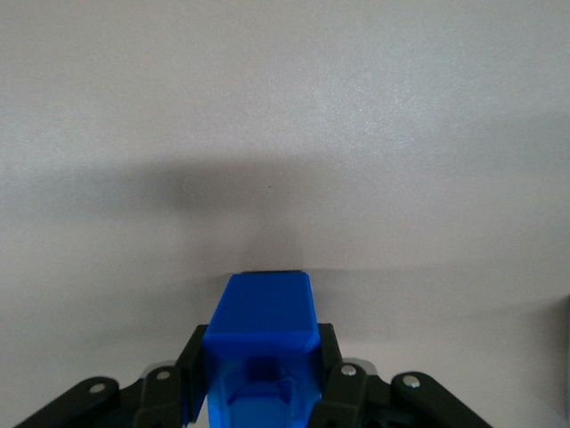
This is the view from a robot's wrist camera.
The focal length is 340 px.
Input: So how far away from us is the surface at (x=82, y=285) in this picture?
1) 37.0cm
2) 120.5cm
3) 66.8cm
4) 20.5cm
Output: 4)
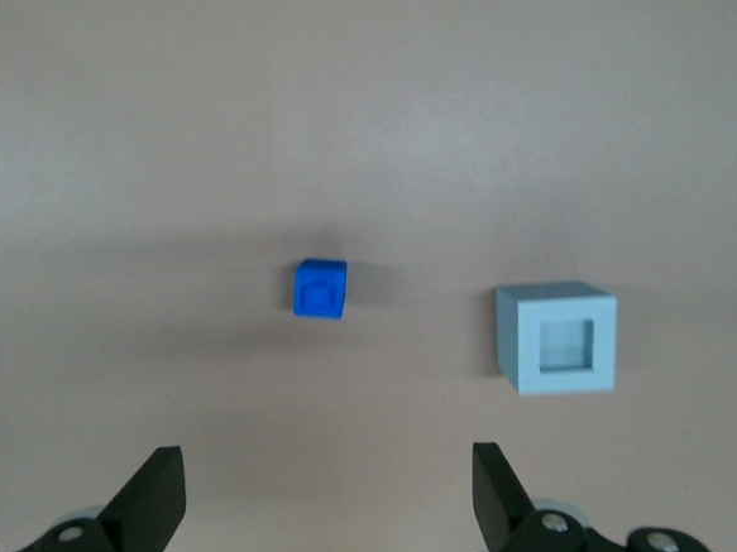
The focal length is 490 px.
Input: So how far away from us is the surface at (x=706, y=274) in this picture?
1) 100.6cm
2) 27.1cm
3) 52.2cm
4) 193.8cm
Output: 3)
